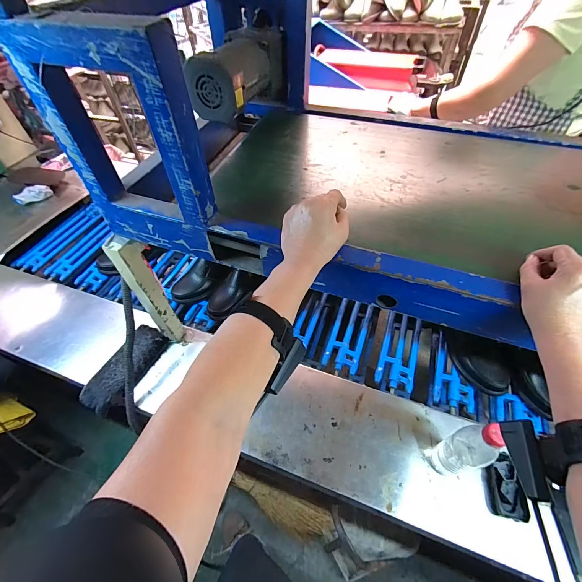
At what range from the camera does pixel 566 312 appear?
31.7cm

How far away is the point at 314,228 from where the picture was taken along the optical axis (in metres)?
0.384

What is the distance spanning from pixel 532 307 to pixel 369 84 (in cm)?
128.6

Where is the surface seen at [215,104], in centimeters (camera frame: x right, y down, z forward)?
(-13.9, -34.5, 56.3)

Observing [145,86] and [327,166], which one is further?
[327,166]

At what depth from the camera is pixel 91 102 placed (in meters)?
1.681

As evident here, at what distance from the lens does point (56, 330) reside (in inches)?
33.08

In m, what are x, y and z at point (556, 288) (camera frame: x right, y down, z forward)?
(0.285, -0.003, 0.327)

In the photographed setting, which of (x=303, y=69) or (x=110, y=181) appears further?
(x=303, y=69)

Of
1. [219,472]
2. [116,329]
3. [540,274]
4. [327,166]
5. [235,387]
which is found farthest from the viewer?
[116,329]

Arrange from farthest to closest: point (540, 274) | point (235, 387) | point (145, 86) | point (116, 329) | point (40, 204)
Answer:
point (40, 204) → point (116, 329) → point (540, 274) → point (145, 86) → point (235, 387)

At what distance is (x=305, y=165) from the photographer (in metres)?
0.582

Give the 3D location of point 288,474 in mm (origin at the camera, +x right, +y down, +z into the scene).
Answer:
(-4, 369, 613)

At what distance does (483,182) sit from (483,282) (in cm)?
24.1

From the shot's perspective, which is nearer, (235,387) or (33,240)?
(235,387)

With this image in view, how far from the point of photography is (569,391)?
0.941 feet

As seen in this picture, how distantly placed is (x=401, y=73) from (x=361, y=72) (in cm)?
16.2

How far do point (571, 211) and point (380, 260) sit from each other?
1.074 feet

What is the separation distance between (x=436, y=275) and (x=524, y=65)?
0.692 m

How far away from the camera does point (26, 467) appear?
44.02 inches

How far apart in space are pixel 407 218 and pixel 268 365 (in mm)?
335

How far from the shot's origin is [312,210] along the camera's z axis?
15.15 inches

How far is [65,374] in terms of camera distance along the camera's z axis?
762 millimetres
